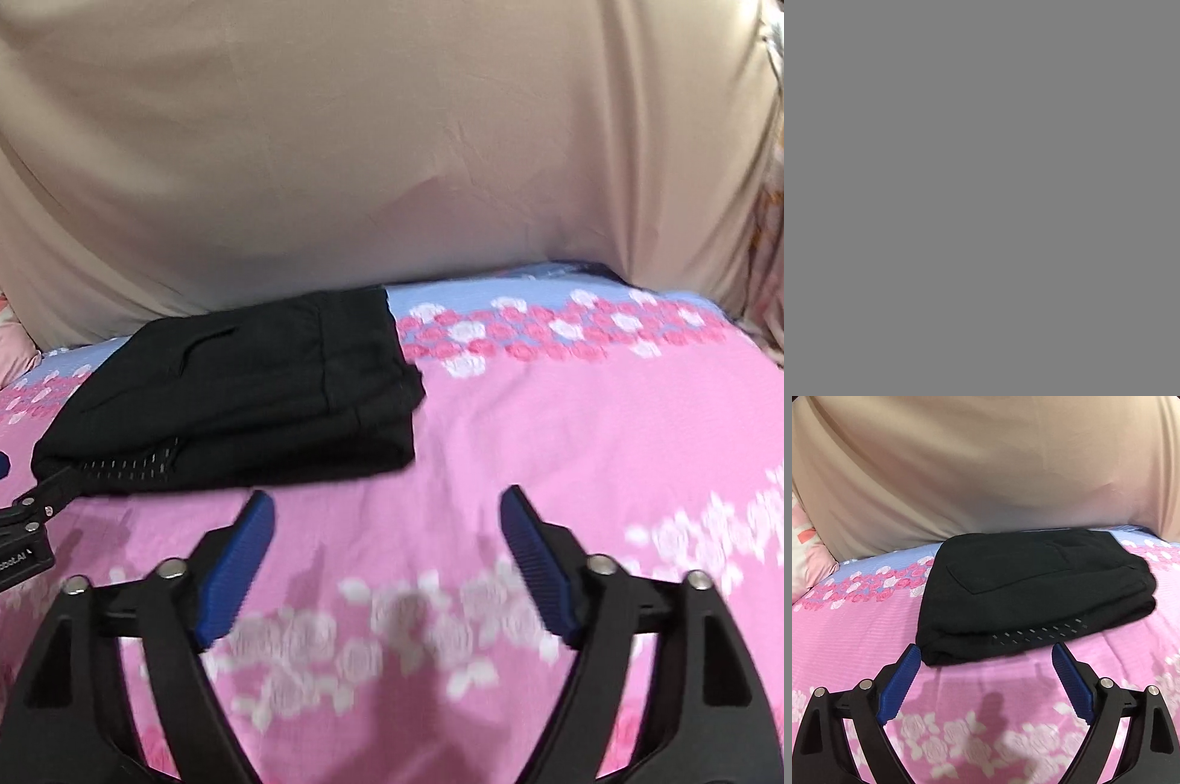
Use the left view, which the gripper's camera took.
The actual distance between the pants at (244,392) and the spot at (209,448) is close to 3.7 cm.
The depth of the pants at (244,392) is 19.1 cm.
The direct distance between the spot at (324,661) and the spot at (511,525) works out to 9.9 cm.
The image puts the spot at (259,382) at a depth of 19.6 cm.
